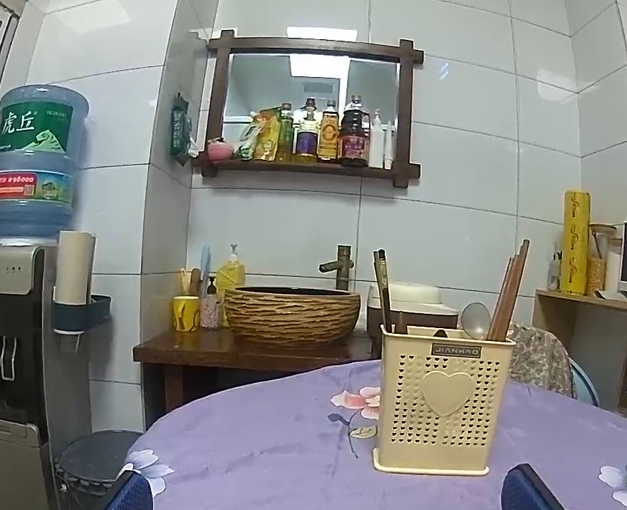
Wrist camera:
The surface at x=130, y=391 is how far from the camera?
Somewhere near 1.079 m.
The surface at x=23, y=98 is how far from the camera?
Somewhere near 0.851 m.
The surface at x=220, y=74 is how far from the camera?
Somewhere near 1.494 m.
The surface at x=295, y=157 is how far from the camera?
Somewhere near 1.431 m.
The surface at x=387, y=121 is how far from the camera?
Somewhere near 1.518 m.
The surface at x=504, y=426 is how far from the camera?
Somewhere near 0.554 m.
